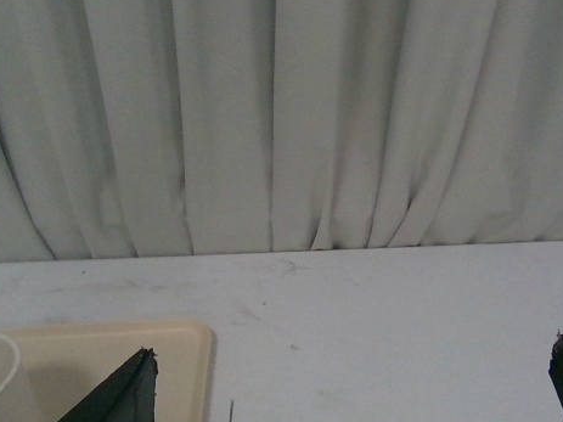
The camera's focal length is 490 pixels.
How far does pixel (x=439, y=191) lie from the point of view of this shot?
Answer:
About 0.562 meters from the camera.
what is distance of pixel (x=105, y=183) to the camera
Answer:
Maybe 0.552 meters.
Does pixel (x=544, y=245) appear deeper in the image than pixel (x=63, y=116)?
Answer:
yes
